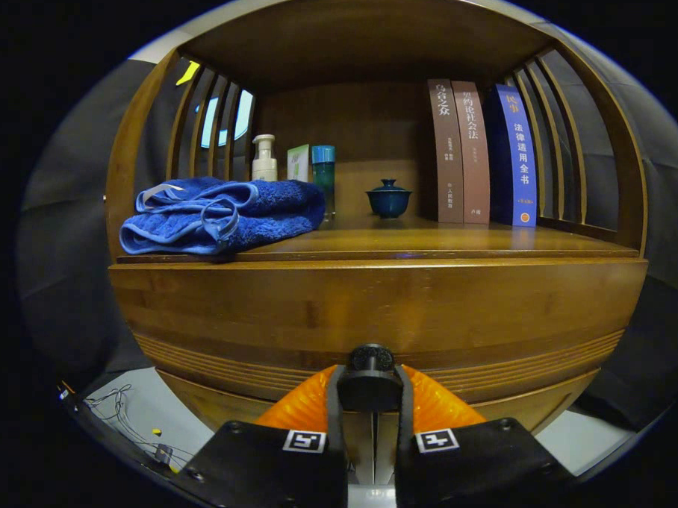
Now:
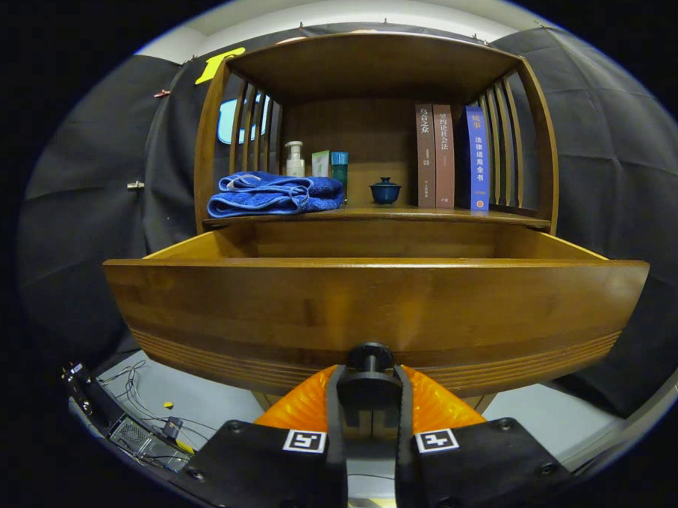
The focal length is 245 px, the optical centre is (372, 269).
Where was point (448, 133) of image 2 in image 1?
[476, 117]
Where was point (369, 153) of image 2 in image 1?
[366, 148]
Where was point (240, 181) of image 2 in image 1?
[161, 195]
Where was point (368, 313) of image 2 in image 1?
moved
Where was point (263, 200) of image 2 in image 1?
[175, 227]
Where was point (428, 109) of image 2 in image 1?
[446, 85]
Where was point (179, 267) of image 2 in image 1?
moved
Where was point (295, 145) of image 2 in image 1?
[264, 139]
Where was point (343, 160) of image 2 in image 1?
[327, 156]
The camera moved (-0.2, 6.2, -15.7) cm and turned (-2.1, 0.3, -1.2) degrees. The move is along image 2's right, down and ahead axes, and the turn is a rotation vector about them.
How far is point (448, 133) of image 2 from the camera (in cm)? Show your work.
Same point in image 1: (476, 117)
Lens distortion: too large to triangulate
Estimated depth ≈ 40.4 cm
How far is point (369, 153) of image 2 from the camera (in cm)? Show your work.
Same point in image 1: (366, 148)
Lens distortion: too large to triangulate
Estimated depth ≈ 56.8 cm
